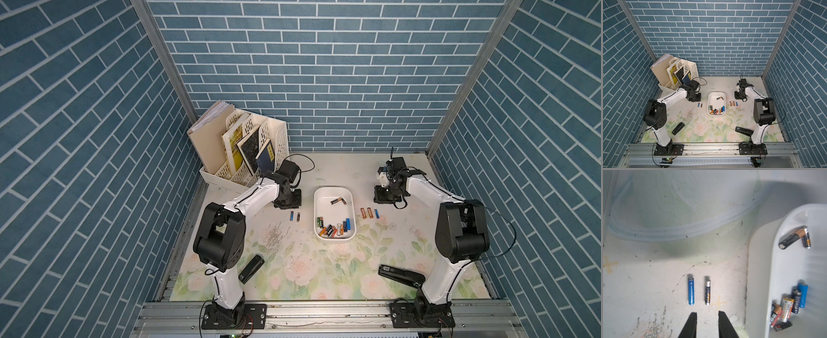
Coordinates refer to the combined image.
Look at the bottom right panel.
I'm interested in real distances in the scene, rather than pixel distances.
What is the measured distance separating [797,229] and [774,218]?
58mm

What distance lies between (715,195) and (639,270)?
159 millimetres

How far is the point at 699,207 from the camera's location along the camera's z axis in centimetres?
14.7

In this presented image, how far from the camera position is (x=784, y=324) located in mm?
215

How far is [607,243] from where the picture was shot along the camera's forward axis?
120mm

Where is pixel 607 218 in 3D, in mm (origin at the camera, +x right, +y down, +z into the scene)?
(-143, -44, 116)

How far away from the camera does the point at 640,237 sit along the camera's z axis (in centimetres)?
13.0

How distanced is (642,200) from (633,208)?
0.015 meters

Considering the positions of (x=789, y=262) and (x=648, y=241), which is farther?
(x=789, y=262)

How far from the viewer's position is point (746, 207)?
0.167 m

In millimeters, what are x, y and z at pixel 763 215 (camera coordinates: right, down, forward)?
(84, -64, 176)

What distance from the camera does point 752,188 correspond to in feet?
0.540

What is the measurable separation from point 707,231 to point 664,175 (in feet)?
0.303

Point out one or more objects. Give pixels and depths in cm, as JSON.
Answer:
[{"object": "blue battery", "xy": [691, 291], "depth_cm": 15.2}]

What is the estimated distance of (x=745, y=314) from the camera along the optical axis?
196 millimetres

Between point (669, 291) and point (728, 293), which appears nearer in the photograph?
point (669, 291)

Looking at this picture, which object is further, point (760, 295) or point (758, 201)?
point (758, 201)

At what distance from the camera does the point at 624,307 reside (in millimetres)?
135
